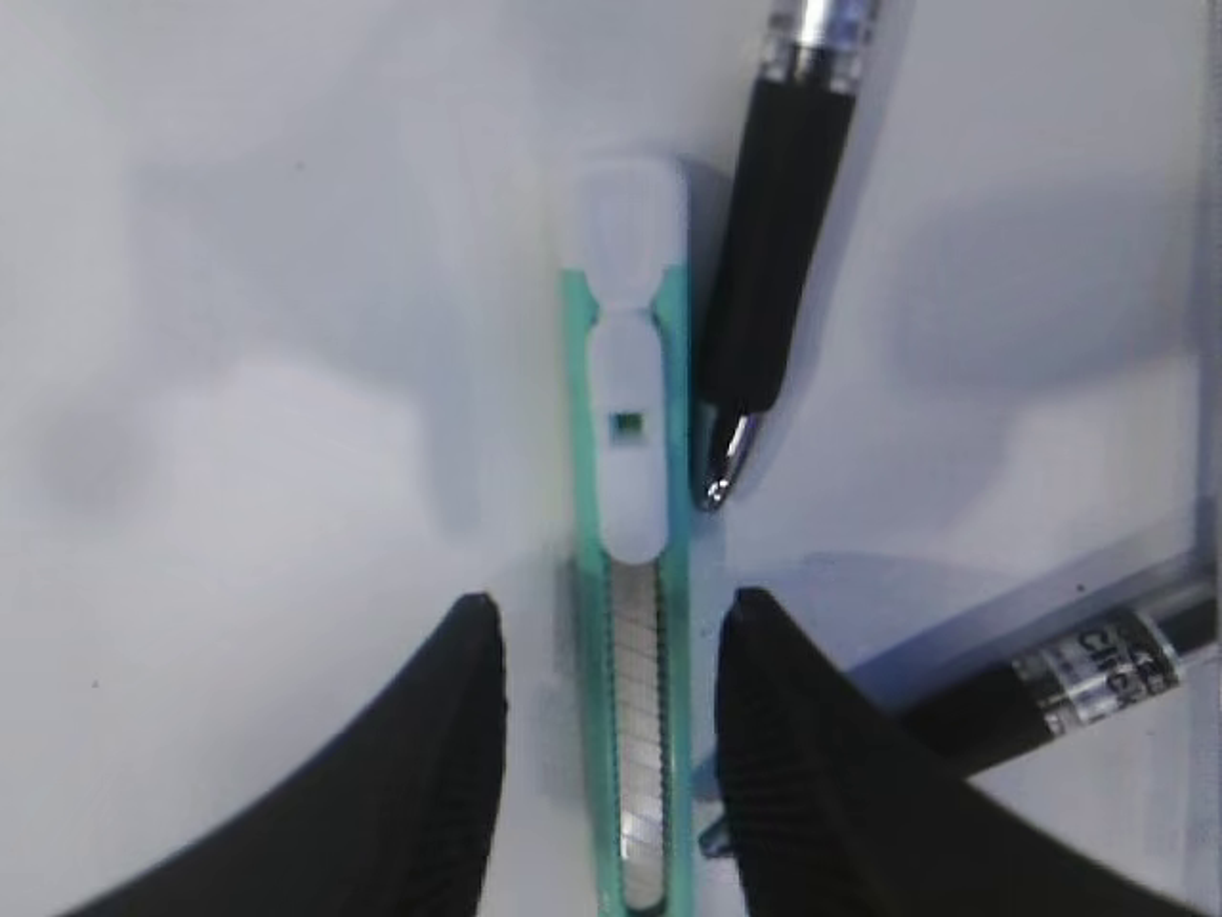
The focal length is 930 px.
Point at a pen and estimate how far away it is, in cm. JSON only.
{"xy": [804, 96], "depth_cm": 10.5}
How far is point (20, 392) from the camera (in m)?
0.128
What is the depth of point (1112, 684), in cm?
13.1
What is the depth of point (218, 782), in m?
0.151
